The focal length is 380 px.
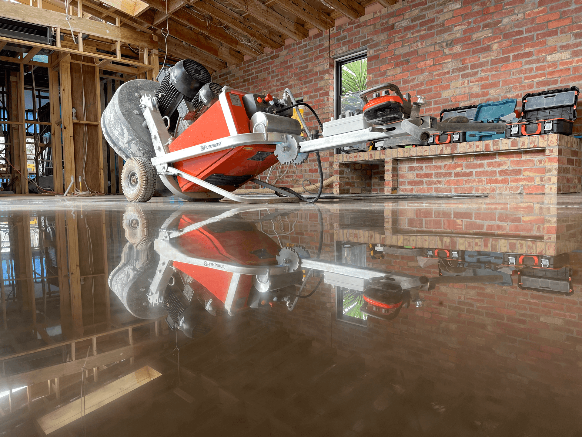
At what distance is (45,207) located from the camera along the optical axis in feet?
8.11

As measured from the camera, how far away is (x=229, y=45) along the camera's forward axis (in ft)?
24.6

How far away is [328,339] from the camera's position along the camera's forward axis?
260 millimetres

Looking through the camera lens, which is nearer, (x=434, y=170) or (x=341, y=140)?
(x=341, y=140)

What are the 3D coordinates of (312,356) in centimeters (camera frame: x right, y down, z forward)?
(1, 8, 23)

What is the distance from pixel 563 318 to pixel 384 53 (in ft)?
20.3

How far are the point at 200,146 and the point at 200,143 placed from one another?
49 mm

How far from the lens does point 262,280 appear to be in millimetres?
444

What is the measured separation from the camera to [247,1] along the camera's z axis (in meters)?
5.89

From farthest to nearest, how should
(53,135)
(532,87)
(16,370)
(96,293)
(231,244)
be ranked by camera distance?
(53,135), (532,87), (231,244), (96,293), (16,370)

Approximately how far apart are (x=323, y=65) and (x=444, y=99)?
2.31 meters

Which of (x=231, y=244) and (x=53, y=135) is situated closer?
(x=231, y=244)

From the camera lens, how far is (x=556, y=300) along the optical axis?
34cm

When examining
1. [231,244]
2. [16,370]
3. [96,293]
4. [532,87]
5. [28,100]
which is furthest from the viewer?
[28,100]

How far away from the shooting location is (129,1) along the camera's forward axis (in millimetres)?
6164

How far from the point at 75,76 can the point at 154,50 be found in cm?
163

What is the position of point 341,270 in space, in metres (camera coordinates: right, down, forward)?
(0.07, 0.07, 0.50)

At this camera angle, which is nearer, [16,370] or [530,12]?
[16,370]

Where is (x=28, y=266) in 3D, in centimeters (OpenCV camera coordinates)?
(-40, 7, 57)

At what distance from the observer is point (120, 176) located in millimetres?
8609

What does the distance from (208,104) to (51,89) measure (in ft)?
19.3

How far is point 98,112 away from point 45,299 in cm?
788

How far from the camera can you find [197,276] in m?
0.47
